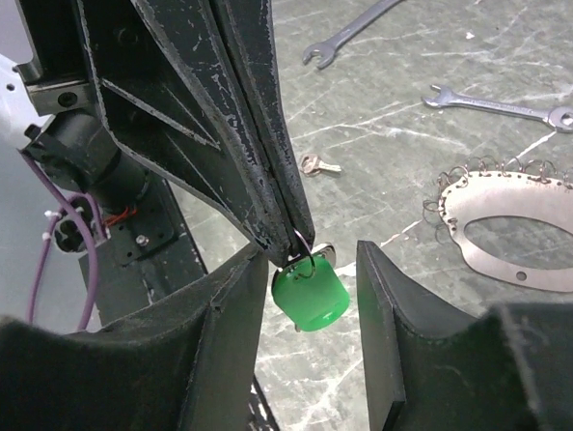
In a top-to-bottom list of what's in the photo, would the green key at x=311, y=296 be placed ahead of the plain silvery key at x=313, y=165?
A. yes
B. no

B

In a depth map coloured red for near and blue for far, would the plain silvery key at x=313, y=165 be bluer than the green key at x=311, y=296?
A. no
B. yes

B

